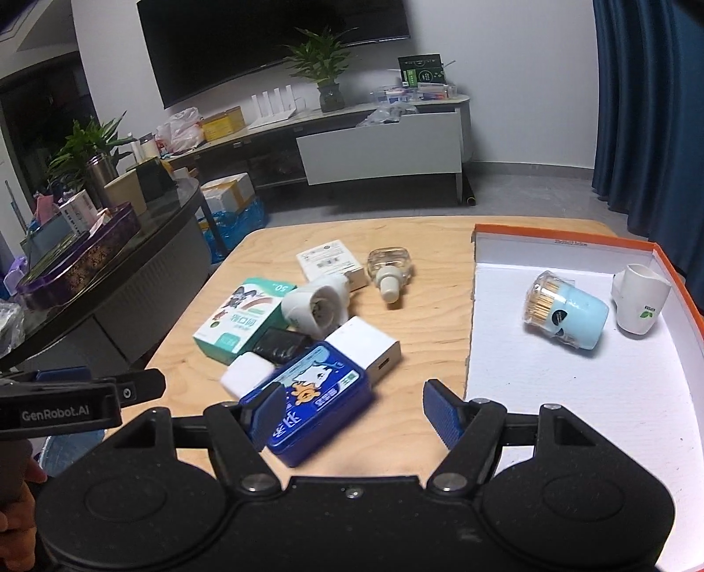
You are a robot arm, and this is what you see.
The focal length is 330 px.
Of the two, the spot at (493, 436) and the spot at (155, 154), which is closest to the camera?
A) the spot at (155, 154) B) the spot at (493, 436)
B
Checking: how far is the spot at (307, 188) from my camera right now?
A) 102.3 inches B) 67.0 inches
B
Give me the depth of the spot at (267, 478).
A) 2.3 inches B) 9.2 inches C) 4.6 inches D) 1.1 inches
A
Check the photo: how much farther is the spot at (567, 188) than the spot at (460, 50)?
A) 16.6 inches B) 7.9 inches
B
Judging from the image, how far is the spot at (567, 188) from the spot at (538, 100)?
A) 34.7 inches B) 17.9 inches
B
